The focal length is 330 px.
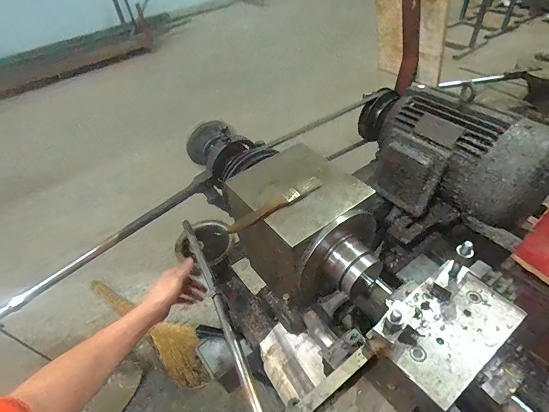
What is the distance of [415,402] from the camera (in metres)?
0.401

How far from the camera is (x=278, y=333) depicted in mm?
630

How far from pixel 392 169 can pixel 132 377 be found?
1267 mm

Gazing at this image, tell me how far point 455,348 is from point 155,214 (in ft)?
1.707

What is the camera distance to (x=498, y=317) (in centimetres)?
43.0

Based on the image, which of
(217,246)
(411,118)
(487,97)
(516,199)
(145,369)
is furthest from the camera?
(145,369)

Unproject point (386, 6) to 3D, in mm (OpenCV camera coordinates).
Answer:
(281, -504, 839)

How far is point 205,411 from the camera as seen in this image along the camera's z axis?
4.019 ft

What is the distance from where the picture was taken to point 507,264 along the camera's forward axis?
526 millimetres

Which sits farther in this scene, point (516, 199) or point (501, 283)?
point (516, 199)

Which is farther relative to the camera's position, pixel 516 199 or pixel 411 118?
pixel 411 118

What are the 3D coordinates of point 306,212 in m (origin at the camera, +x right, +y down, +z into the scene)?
(0.045, 0.009, 0.461)

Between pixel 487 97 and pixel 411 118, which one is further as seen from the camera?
pixel 487 97

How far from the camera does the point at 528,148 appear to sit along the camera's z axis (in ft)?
1.780

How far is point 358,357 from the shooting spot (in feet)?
1.415

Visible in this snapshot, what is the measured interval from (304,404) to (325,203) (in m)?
0.254

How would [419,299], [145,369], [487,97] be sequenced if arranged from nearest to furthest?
[419,299] < [487,97] < [145,369]

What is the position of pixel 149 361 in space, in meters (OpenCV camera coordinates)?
(-0.503, 0.628, 1.343)

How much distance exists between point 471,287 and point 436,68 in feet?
2.035

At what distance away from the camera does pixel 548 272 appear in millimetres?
471

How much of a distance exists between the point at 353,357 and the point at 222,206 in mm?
349

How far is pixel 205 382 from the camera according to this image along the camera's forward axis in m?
1.288

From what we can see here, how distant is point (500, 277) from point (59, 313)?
1.757m
